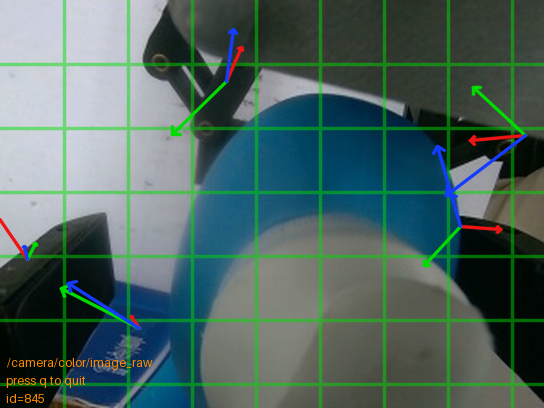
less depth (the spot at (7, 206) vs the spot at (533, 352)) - The spot at (533, 352).
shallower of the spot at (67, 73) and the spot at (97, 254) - The spot at (97, 254).
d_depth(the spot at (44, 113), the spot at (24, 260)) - 250 millimetres.
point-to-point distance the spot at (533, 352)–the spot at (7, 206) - 396 millimetres.
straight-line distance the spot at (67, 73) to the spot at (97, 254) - 302 millimetres.
